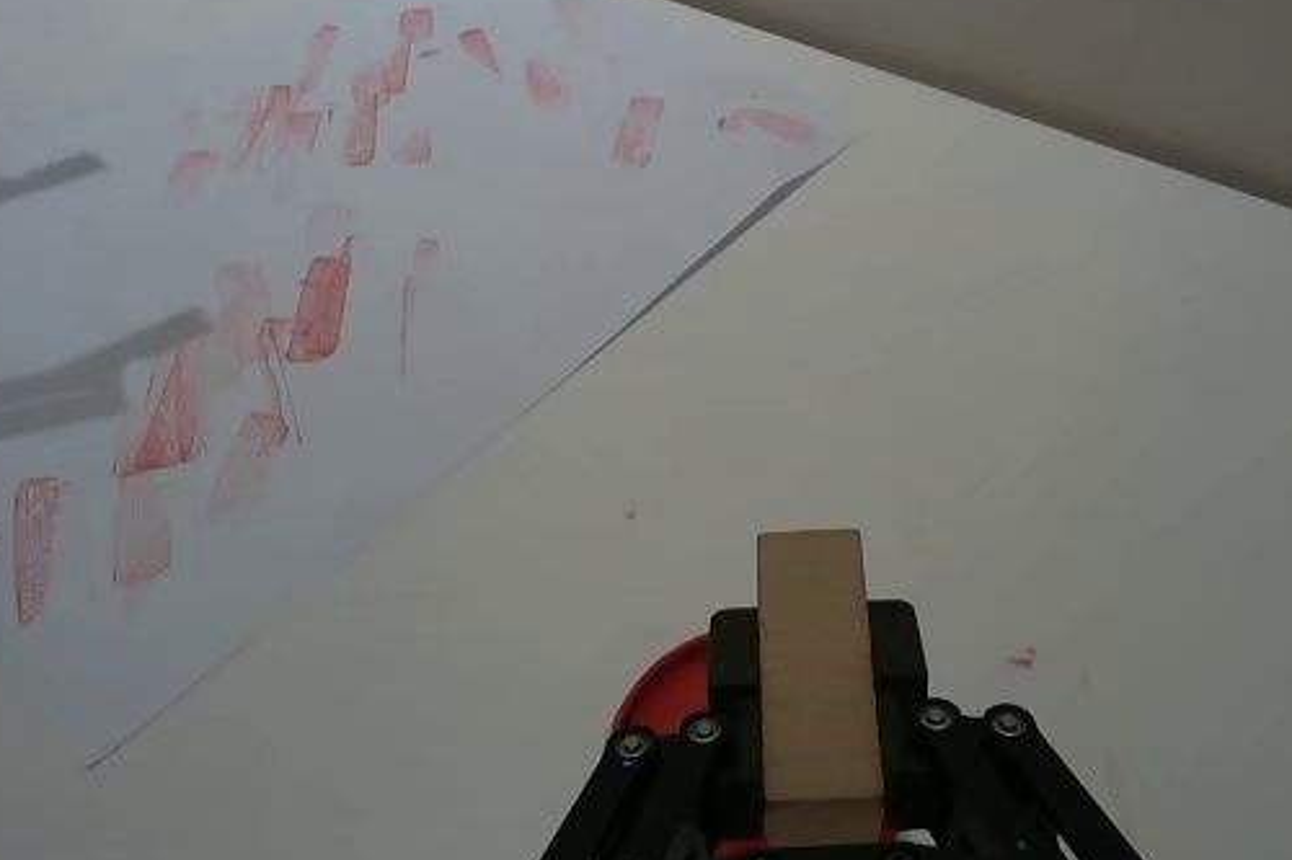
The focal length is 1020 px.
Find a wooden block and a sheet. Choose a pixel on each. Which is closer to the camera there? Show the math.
Wooden block: at (825, 781), depth ≈ 14.1 cm
Sheet: at (401, 207), depth ≈ 32.5 cm
Comparison: 14.1 < 32.5
Closer to the camera: wooden block
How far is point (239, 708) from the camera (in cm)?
22.0
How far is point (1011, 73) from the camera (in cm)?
38.2
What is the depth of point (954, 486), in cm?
28.6
